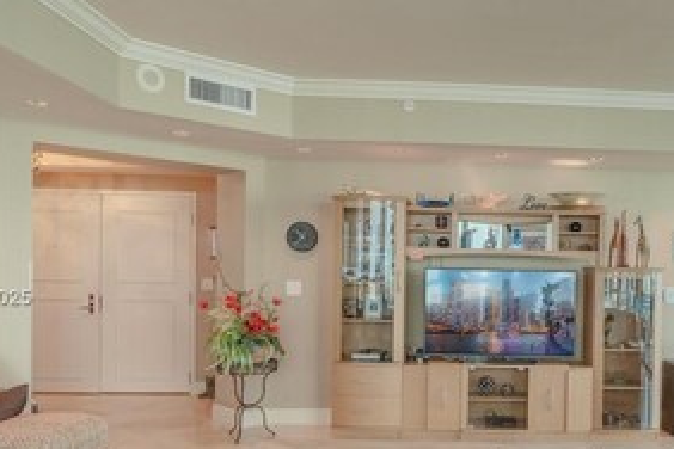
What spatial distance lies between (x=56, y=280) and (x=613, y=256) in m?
5.58

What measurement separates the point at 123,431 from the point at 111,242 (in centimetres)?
246

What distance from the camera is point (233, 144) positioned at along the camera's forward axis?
19.7 ft

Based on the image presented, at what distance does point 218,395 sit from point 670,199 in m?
4.28

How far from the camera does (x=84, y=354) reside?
315 inches

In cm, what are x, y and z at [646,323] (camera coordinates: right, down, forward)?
(262, 83, 574)

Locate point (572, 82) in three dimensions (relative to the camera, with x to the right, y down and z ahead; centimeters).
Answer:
(170, -102, 512)

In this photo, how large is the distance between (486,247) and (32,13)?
3.59 meters

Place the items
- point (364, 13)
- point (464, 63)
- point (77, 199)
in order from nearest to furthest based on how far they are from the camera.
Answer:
point (364, 13), point (464, 63), point (77, 199)

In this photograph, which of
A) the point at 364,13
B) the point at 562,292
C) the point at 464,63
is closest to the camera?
the point at 364,13

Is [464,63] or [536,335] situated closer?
[464,63]

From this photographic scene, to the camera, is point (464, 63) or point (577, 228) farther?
point (577, 228)

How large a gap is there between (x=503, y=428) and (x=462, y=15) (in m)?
3.44

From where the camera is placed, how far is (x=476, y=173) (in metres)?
6.25

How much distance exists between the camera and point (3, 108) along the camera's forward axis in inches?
204

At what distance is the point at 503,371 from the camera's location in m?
5.93

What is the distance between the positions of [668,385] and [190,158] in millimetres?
4383

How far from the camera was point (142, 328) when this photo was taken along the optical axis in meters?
7.99

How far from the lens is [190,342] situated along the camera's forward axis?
7.90 metres

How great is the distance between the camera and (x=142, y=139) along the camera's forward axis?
5.90 m

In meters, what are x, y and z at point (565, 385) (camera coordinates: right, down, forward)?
(1.88, 1.33, 5.66)

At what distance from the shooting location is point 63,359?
8029mm

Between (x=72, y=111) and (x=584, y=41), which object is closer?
(x=584, y=41)
